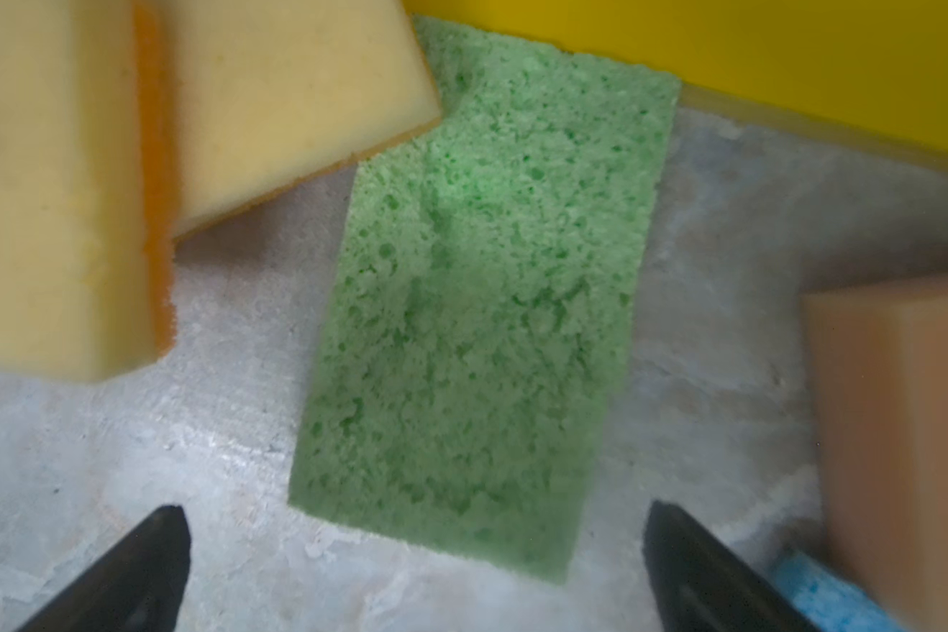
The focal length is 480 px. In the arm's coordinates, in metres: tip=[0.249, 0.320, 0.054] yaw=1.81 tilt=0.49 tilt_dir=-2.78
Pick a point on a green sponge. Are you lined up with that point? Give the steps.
Green sponge: pixel (475, 348)
Spot straight below the gripper: (417, 483)
Offset right in the picture ~ 0.015 m
Offset up in the picture ~ 0.030 m
Picture right, in the arm's axes = (cos(yaw), sin(yaw)) = (cos(1.81), sin(1.81)) = (-0.237, 0.972)
Picture up, in the arm's axes = (-sin(yaw), cos(yaw)) = (-0.972, -0.237)
Move = offset right * picture right + offset up * picture up = 0.015 * (-0.237, 0.972) + 0.030 * (-0.972, -0.237) = (-0.033, 0.007) m
Target = tip + move = (0.249, 0.320) + (-0.033, 0.007) = (0.216, 0.327) m
Length of the move = sqrt((-0.033)**2 + 0.007**2) = 0.034 m
Lined up (within 0.02 m)? 0.034 >= 0.02, so no
